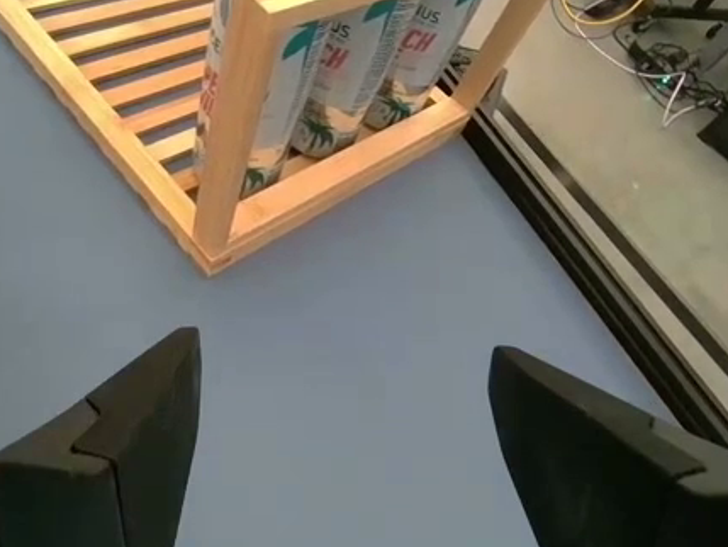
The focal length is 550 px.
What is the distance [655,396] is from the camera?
38.0 centimetres

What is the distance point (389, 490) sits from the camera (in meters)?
0.281

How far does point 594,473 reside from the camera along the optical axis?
0.086 m

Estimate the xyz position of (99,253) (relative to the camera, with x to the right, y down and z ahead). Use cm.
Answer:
(-14.7, -1.1, 29.3)

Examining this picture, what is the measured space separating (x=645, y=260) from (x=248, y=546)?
6.581 feet

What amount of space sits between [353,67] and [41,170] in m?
0.193

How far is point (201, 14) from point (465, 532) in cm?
40.5

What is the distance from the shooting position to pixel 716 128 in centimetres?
261.2

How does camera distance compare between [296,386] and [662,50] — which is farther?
[662,50]

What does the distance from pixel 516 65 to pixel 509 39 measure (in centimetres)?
219.6

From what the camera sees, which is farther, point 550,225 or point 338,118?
point 550,225

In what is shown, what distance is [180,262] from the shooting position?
0.308 metres

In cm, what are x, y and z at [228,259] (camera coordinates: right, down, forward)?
(-7.8, -0.8, 31.0)

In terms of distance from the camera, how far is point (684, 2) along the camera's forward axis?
10.202 feet

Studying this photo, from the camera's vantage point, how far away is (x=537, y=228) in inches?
16.83

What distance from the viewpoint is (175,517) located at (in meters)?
0.078

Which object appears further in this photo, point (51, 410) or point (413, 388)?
point (413, 388)

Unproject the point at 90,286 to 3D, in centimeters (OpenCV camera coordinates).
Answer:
(-14.6, 0.7, 28.1)

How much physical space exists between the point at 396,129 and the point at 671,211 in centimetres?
213.1

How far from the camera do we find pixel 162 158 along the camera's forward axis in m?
0.338

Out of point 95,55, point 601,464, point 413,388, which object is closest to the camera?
point 601,464

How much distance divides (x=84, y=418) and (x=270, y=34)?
6.39 inches

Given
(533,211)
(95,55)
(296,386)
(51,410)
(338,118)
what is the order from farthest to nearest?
1. (533,211)
2. (95,55)
3. (338,118)
4. (296,386)
5. (51,410)
